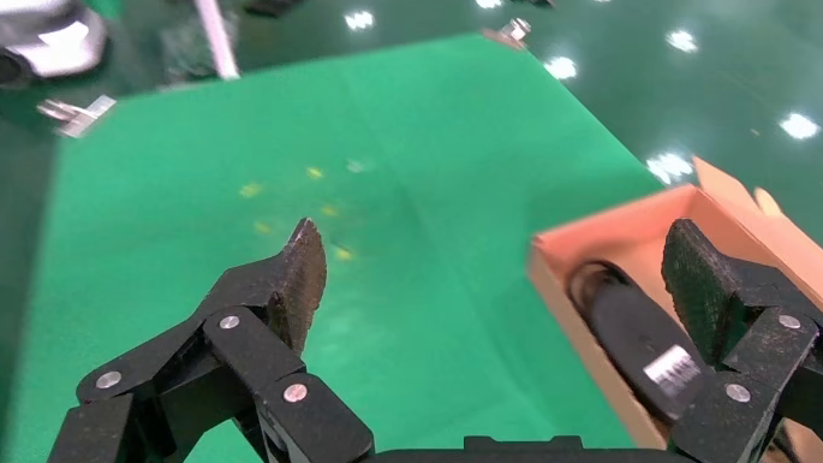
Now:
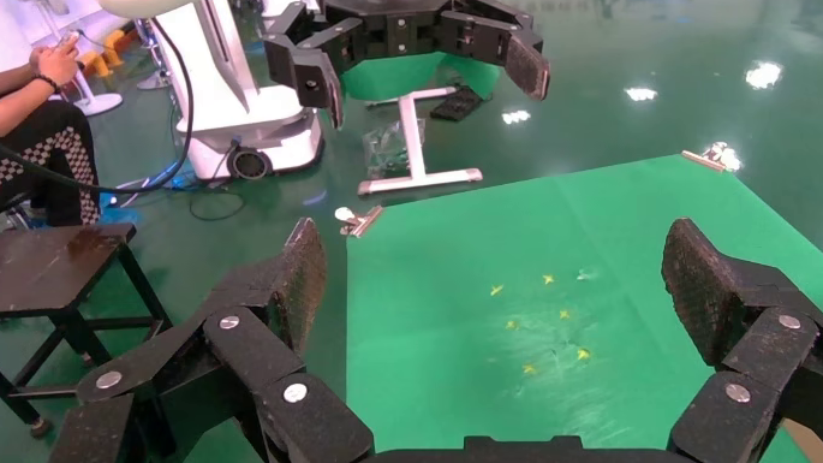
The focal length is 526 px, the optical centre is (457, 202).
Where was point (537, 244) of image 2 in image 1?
[307, 135]
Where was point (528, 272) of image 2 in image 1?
[291, 166]
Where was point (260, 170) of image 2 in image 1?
[15, 75]
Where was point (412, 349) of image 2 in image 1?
[125, 268]
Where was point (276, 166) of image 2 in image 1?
[41, 71]
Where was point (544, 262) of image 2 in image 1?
[312, 154]
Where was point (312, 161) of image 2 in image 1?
[95, 65]
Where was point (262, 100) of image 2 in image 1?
out of view
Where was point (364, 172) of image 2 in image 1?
[162, 76]
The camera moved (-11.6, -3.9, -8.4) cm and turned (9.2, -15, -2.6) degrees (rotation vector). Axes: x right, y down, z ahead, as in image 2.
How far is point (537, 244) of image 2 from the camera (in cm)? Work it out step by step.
Same point in image 1: (307, 135)
Lens distortion: small
Without the rotation = (307, 135) rotated by (-9.2, 15, 2.6) degrees = (451, 218)
Parallax in x = 451 − 537 = -86 px
Pixels from centre = 451 − 457 = -6 px
Depth = (focal length × move right − pixels from centre × move ahead) / parallax = (526 × (-11.6) − (-6) × (-8.4)) / (-86) = (-6101.6 − 50.4) / (-86) = -6152 / (-86) = 71.5 cm
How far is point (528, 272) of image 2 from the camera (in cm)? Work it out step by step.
Same point in image 1: (291, 166)
Lens distortion: small
Without the rotation = (291, 166) rotated by (-9.2, 15, 2.6) degrees = (434, 247)
Parallax in x = 434 − 528 = -94 px
Pixels from centre = 434 − 457 = -23 px
Depth = (focal length × move right − pixels from centre × move ahead) / parallax = (526 × (-11.6) − (-23) × (-8.4)) / (-94) = (-6101.6 − 193.2) / (-94) = -6294.8 / (-94) = 67.0 cm
